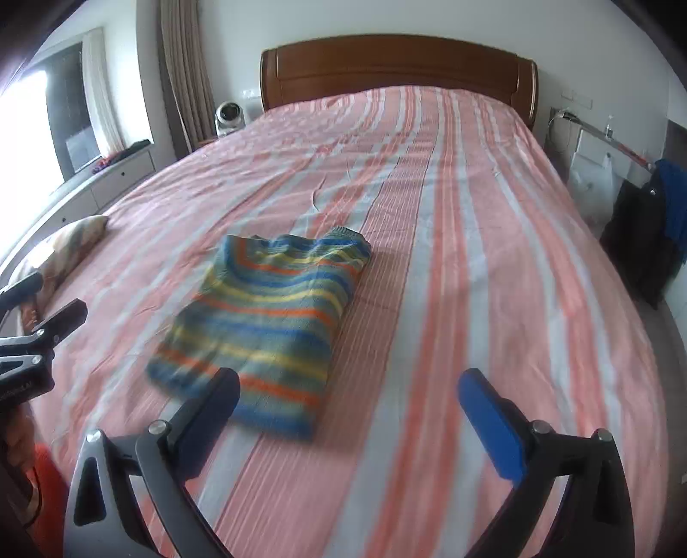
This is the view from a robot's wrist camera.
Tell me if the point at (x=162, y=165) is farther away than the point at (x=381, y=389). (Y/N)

Y

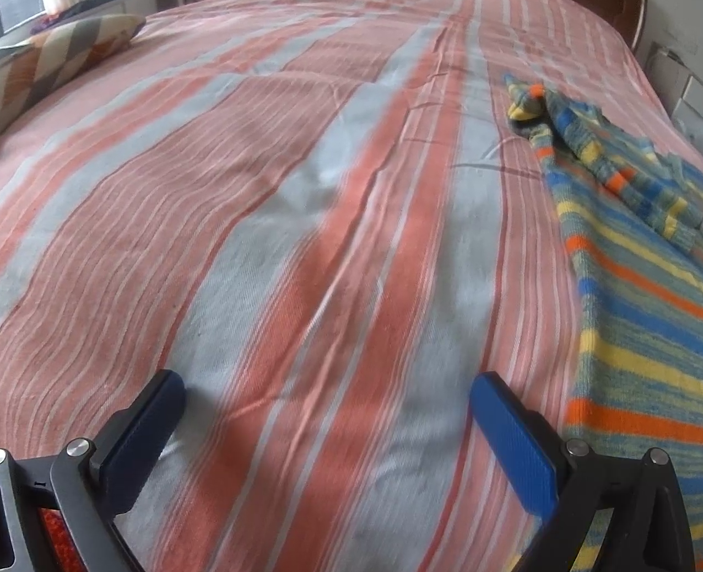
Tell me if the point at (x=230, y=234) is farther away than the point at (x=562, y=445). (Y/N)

Y

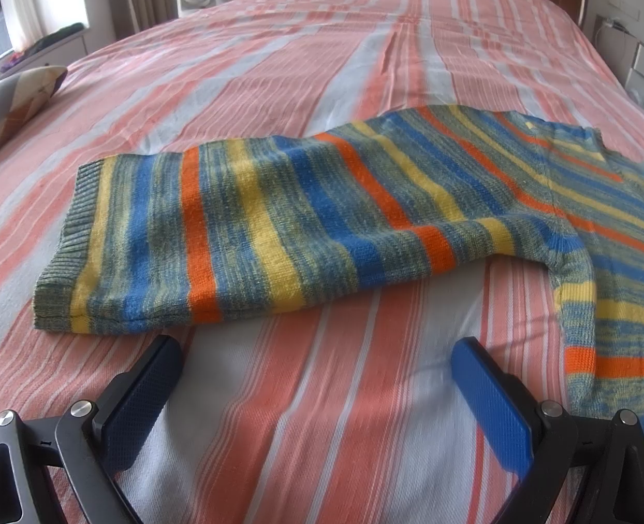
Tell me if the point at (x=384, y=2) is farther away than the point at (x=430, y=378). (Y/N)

Y

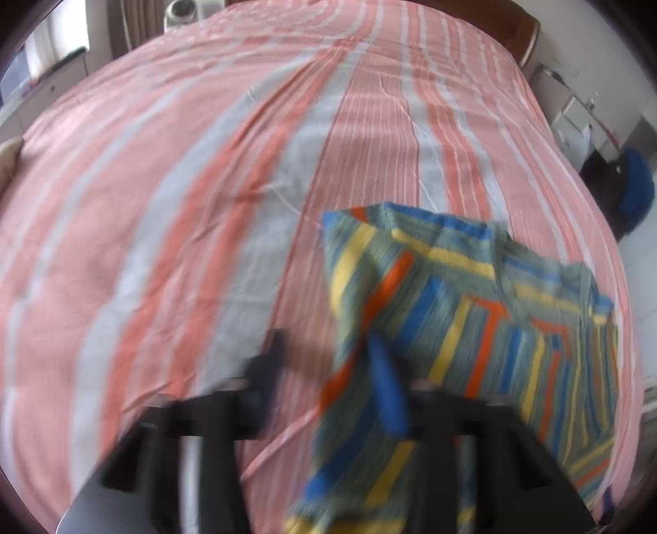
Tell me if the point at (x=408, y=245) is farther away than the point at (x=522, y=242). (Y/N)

N

